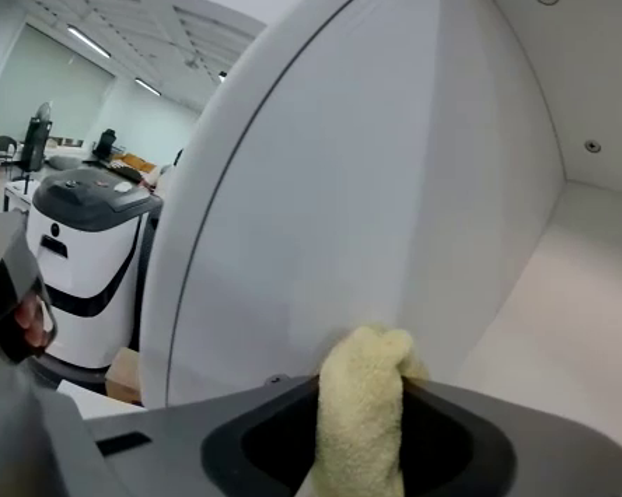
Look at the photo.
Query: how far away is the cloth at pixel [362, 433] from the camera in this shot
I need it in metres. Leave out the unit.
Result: 0.060
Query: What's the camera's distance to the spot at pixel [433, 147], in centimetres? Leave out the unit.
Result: 8.2
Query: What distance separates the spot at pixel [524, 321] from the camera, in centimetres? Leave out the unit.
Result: 12.3
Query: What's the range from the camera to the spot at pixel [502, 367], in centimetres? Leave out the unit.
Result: 12.4
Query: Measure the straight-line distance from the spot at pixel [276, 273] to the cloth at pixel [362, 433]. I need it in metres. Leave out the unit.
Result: 0.071
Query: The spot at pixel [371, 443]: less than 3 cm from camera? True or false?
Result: false
